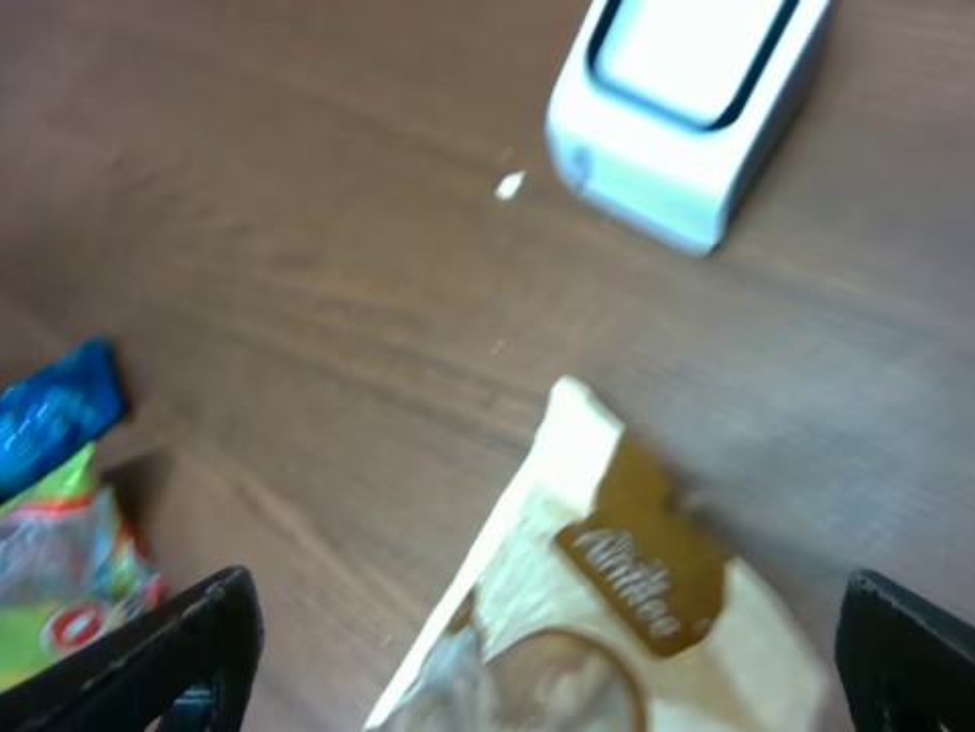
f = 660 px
Query: Gripper needs to face the white scanner at pixel x=687, y=70. What's the shift across and up/down? (Unit: cm) Leave out the unit. Use signs: + is right and up.
Result: 5.4, 6.9
Query: How far forward until the jaws are level with the green packet at pixel x=3, y=647? (Unit: cm) Leave out the unit.
Result: 14.0
Query: Is the target, the green packet at pixel x=3, y=647, left or right of where the fingers are?
Result: left
